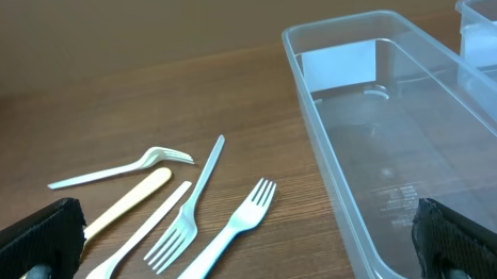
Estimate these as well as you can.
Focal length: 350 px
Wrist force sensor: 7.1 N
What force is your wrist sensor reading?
My wrist force sensor reads 7.1 N.

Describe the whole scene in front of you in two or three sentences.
Several pale pieces of plastic cutlery, including forks, are spread out on a brown wood-grain surface. A clear plastic bin stands to the right, with part of another clear container behind it. Two dark gripper fingers show at the lower left and right edges.

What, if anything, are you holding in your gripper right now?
Nothing

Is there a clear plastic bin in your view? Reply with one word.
Yes

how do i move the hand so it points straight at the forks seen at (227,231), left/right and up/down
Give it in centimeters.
About 1.9cm left and 16.0cm down.

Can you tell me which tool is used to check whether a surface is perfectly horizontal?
A spirit level

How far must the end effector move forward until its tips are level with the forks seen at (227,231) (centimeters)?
Around 14.0cm forward.

